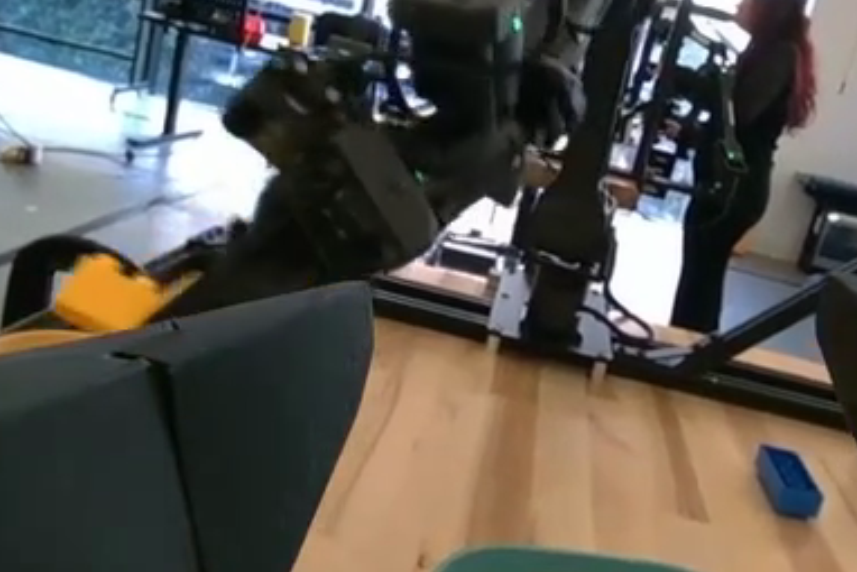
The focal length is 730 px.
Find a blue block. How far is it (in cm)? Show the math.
Position in the image: (795, 494)
Edge pixels: (765, 445), (808, 519)
Span in the image = √((808 - 765)² + (519 - 445)²) = 86 px
Physical span ≈ 6.6 cm
Distance from the camera = focal length · physical span / span in the image = 730 · 6.6 / 86 = 56.0 cm
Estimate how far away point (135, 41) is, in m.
4.214
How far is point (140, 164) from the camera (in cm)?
368.9
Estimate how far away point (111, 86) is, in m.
4.262
